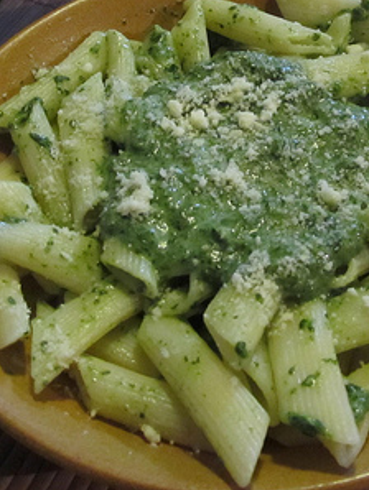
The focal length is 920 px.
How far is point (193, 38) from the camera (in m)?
0.348
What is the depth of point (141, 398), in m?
0.257
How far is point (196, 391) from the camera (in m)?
0.252
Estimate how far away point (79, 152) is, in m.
0.312
